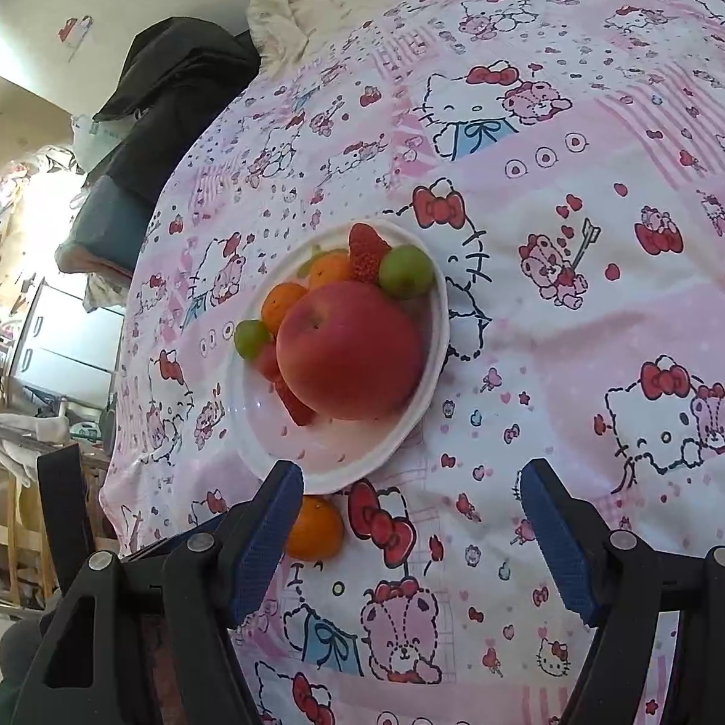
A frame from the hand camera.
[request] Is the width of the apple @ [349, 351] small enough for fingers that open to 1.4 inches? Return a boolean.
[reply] false
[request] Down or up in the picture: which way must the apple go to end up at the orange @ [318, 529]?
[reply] down
